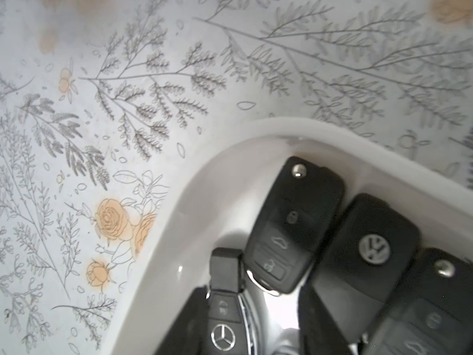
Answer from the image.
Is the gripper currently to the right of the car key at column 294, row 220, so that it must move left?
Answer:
No.
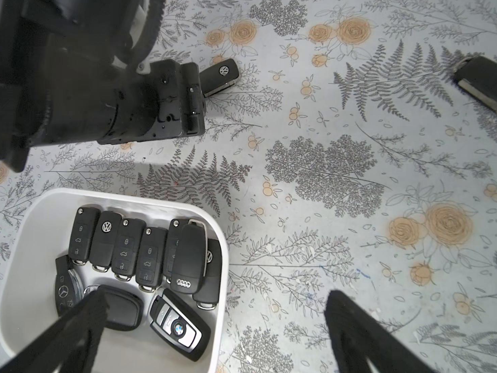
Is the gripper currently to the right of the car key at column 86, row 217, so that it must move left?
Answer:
Yes.
